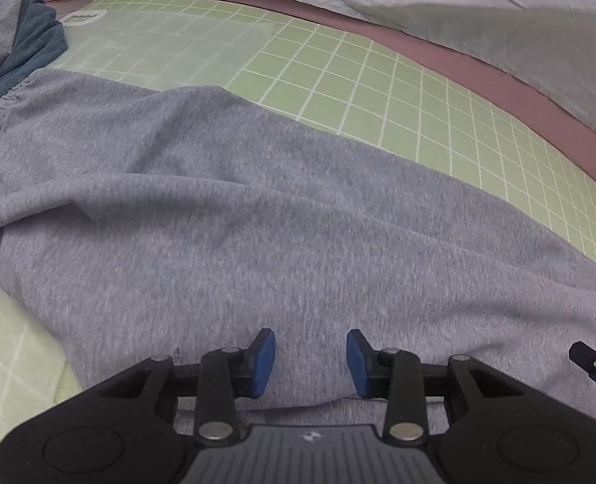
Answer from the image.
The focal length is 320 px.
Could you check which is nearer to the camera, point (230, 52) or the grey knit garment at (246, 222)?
The grey knit garment at (246, 222) is in front.

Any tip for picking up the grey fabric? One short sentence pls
Pinch it at a raised fold and lift slowly so it doesn't bunch up.

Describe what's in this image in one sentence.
A black gripper with blue fingertips is over a grey piece of fabric spread on a green surface with a white grid, with more fabric at the top edges.

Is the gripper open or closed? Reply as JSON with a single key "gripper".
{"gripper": "open"}

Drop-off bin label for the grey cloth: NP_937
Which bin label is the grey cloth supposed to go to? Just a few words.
Bin NP_937

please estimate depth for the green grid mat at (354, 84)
12.4 inches or so.

